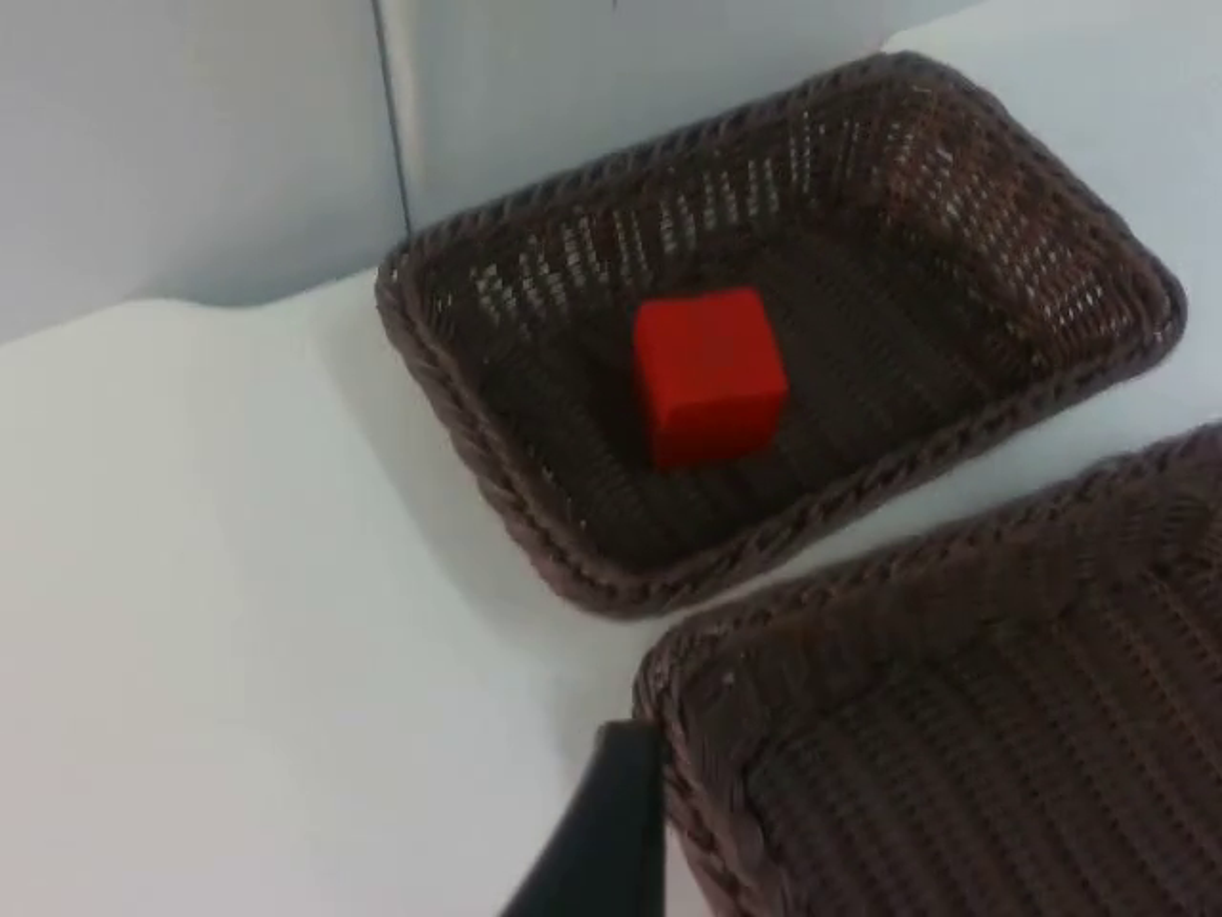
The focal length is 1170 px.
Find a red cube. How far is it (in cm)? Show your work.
Pixel: (711, 373)
Edges: (699, 297), (724, 461)
Size in pixels = √((724 − 699)² + (461 − 297)²) = 166 px
True size ≈ 6.7 cm
Depth = focal length × true size ÷ size in pixels = 1170 × 6.7 ÷ 166 = 47.2 cm
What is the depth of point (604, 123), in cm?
58.9
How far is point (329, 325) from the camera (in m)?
0.529
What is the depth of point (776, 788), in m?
0.416
